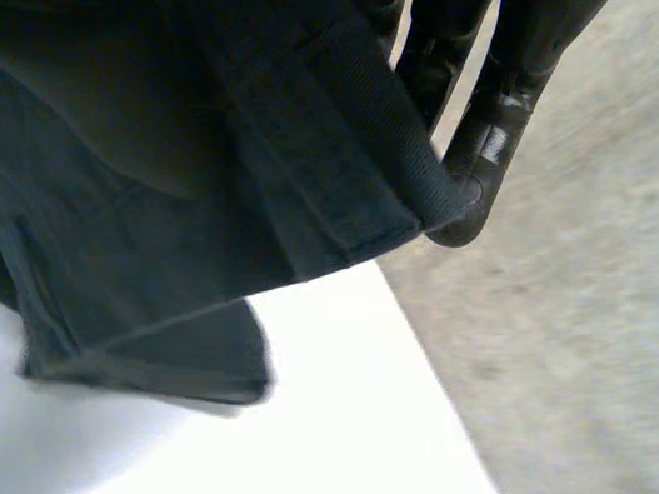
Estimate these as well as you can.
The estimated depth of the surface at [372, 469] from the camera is 48.7cm.
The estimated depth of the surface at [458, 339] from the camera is 71.9cm.
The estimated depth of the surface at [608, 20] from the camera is 63.7cm.
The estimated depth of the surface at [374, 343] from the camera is 63.2cm.
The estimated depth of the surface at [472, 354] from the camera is 70.9cm.
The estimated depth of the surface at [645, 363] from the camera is 60.8cm.
